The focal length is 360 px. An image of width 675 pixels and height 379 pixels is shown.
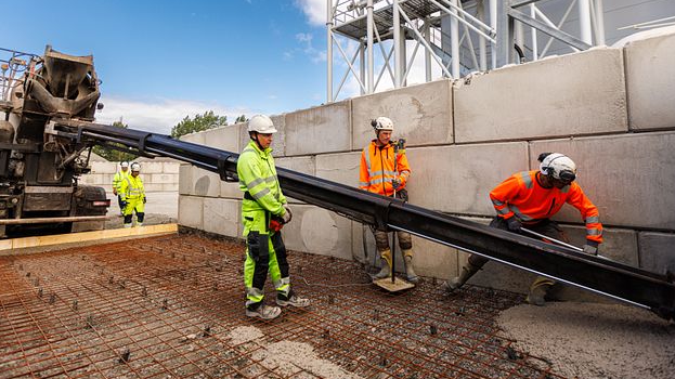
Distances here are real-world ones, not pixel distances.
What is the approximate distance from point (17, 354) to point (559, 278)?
373 centimetres

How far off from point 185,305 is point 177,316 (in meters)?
0.27

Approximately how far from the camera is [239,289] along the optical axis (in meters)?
3.96

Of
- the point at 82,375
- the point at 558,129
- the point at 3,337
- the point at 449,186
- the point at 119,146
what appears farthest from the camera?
the point at 119,146

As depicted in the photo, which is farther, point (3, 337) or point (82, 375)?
point (3, 337)

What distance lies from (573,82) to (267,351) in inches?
137

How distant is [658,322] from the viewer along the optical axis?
277 centimetres

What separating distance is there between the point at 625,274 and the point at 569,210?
4.02ft

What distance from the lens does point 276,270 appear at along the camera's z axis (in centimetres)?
337

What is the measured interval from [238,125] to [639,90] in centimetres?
583

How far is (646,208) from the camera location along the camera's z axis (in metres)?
3.04

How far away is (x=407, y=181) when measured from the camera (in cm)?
440

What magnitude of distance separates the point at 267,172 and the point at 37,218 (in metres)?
6.13

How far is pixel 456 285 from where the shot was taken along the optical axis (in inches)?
147

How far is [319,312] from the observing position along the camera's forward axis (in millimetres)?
3310

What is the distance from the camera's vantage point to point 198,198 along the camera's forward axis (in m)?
7.66

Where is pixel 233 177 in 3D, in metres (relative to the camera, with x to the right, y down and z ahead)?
(-1.12, -0.13, 3.81)

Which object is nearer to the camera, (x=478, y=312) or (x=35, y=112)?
(x=478, y=312)

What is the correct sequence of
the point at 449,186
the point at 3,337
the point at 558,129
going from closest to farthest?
the point at 3,337
the point at 558,129
the point at 449,186

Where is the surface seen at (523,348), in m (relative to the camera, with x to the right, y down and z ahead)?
(1.32, 1.13, 2.60)

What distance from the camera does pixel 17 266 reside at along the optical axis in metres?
4.82

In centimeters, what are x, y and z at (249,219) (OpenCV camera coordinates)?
(-77, 26, 312)

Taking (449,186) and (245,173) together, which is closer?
(245,173)
